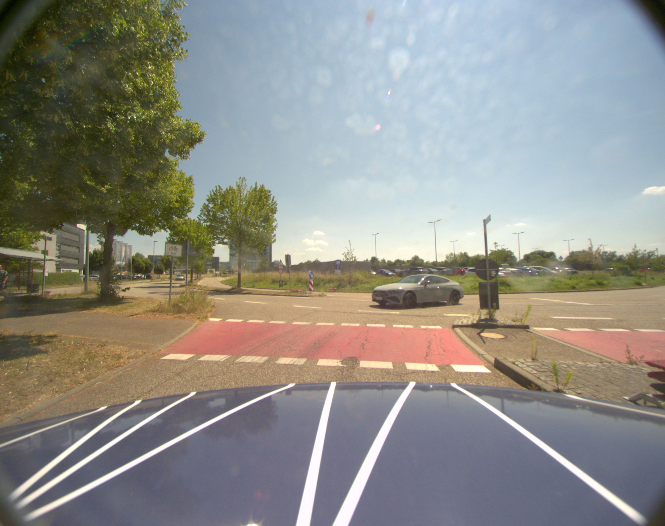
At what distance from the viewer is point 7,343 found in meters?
4.92

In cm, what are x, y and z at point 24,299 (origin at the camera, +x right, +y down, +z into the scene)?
(-1299, 143, 979)

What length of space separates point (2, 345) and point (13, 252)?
50.2 ft

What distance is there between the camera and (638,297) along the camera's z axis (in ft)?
45.2

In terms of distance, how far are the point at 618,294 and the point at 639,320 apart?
13831mm

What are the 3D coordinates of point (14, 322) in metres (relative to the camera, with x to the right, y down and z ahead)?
(-9.48, 1.69, 6.94)

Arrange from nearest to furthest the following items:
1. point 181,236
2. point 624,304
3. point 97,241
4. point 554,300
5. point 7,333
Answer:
point 7,333
point 97,241
point 624,304
point 554,300
point 181,236

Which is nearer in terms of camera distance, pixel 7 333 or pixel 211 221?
pixel 7 333

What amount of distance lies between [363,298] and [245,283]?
23390 mm

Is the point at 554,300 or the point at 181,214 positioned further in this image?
the point at 554,300

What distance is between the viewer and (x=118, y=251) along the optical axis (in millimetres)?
45693

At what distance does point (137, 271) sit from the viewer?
5396 centimetres

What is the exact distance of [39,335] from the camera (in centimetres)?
588

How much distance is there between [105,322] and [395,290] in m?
10.1

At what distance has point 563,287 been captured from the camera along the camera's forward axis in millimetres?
19273

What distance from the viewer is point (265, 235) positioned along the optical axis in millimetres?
22143

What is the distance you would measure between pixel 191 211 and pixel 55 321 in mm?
6958

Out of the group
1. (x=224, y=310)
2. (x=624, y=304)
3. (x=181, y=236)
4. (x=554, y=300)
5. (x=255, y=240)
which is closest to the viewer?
(x=224, y=310)

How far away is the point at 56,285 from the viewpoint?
23.1m

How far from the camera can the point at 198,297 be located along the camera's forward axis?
898 centimetres

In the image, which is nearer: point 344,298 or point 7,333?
point 7,333

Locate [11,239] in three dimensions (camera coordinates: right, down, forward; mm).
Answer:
(-21198, -1720, 15338)

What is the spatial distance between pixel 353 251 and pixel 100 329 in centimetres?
2028
